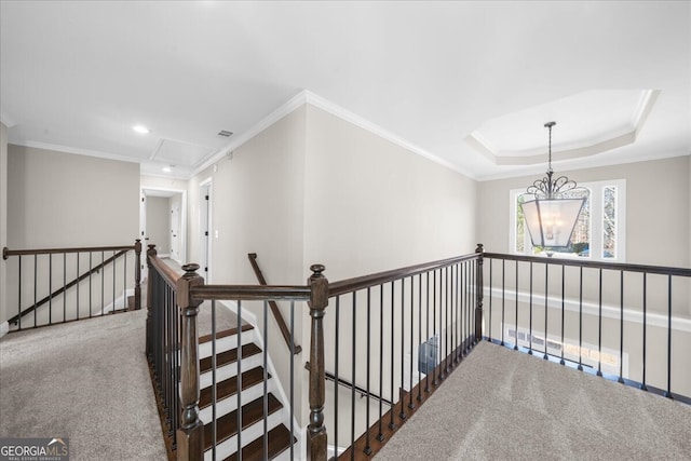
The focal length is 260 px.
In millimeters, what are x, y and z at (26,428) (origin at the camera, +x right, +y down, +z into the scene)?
(-2074, 1284, 1713)

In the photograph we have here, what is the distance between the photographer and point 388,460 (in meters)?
1.38

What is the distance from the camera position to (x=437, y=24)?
1656 millimetres

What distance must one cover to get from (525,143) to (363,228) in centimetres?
345

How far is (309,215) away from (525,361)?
237 centimetres

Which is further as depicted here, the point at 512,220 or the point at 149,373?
the point at 512,220

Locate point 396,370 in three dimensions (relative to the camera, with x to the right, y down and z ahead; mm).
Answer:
(740, 2025, 3803)

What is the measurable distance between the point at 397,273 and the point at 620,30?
2104 millimetres

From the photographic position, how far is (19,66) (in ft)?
6.86

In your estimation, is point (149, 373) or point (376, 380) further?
point (376, 380)

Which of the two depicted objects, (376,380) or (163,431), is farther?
(376,380)

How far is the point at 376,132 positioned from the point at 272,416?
3339mm

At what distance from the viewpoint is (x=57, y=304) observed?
4.00 m

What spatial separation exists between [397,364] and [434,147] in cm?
322

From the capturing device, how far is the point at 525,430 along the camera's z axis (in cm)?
160

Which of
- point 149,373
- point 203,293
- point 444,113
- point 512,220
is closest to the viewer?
point 203,293

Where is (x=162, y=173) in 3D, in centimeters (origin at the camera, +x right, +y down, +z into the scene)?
(-414, -129, 596)

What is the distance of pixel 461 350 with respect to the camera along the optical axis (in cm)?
246

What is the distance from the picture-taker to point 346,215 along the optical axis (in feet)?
9.35

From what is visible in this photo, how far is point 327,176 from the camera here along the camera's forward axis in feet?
8.76

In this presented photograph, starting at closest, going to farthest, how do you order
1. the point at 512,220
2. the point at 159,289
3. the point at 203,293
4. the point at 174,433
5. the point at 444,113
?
1. the point at 203,293
2. the point at 174,433
3. the point at 159,289
4. the point at 444,113
5. the point at 512,220

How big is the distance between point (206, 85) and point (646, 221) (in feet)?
21.1

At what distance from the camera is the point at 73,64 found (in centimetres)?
206
